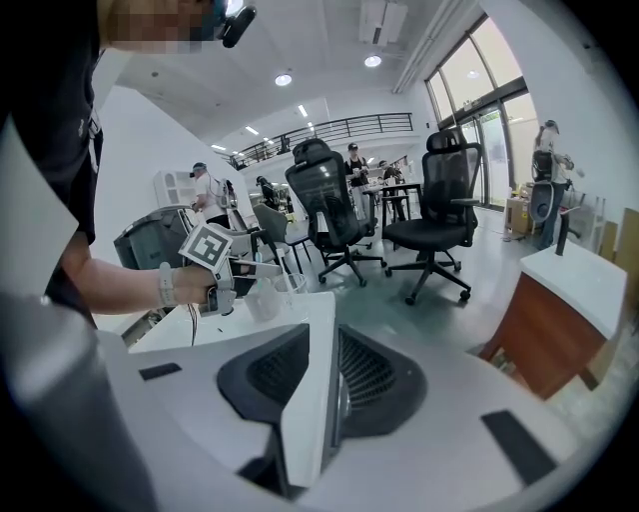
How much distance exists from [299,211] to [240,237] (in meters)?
5.052

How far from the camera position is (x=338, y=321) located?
907 millimetres

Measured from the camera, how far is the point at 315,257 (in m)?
2.013

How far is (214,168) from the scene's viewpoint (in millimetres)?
2784

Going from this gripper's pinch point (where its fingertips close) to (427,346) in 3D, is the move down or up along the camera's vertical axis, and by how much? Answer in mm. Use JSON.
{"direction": "down", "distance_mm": 413}

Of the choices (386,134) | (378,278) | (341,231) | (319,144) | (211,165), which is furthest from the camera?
(386,134)

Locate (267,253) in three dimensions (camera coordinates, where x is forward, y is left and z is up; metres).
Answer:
(1.070, 0.421, -0.010)

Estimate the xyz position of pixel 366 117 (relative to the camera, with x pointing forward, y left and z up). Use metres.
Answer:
(4.130, -1.484, 4.698)

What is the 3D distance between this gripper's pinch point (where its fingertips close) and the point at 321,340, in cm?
23.2

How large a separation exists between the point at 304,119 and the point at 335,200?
6.122 meters

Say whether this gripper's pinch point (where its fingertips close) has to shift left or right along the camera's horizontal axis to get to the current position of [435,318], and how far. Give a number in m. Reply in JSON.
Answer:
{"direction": "right", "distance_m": 0.658}

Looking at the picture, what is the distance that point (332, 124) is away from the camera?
177.39 inches

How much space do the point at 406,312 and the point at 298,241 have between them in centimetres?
104.0

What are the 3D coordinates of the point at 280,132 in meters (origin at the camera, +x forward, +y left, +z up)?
(4.969, 1.765, 4.767)

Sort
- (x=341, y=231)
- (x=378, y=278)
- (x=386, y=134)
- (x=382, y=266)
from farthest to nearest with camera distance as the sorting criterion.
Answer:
1. (x=386, y=134)
2. (x=382, y=266)
3. (x=378, y=278)
4. (x=341, y=231)

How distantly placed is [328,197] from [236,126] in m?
6.650

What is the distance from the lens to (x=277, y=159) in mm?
5149

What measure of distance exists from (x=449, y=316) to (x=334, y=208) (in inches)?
40.74

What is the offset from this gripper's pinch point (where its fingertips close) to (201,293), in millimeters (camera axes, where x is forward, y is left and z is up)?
(113, 212, -20)

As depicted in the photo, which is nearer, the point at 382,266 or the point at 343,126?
the point at 382,266

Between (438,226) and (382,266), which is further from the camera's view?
(382,266)

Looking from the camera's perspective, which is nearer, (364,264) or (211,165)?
(364,264)

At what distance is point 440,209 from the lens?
96.4 centimetres

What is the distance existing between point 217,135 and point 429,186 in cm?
735.4

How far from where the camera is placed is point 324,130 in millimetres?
4635

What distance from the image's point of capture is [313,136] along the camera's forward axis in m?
4.722

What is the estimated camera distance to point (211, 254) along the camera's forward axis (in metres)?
0.217
